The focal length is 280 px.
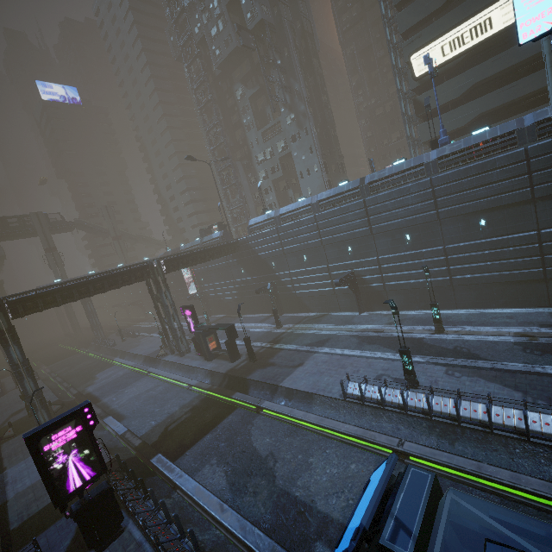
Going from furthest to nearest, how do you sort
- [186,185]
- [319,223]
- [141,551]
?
[186,185], [319,223], [141,551]

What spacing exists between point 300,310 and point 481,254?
68.9 feet

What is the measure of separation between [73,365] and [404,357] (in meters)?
55.3

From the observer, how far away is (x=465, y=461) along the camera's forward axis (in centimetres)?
1154

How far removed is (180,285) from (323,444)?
47427 millimetres

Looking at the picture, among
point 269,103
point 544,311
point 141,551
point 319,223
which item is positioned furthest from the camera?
point 269,103

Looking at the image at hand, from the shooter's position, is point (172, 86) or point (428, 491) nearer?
point (428, 491)

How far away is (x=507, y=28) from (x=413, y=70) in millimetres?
8065

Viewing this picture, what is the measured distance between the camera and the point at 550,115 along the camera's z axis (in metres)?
18.4

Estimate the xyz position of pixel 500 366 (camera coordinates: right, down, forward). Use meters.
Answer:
(13.01, 5.27, 15.98)

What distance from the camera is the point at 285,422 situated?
18.1 metres

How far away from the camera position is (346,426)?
15.3m

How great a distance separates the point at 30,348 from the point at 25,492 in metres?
80.0

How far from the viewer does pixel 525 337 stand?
18078 mm

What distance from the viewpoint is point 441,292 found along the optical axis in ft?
83.6

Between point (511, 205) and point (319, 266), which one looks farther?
point (319, 266)

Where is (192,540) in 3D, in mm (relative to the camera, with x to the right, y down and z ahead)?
(-3079, 9780, 10211)

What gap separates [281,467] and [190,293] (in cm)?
4230

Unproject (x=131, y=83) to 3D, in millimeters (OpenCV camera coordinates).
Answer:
(-37622, -50200, 71875)

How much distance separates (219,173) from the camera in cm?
5678

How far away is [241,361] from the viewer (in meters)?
27.0

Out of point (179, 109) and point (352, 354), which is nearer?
point (352, 354)

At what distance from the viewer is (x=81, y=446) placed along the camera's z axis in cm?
1174
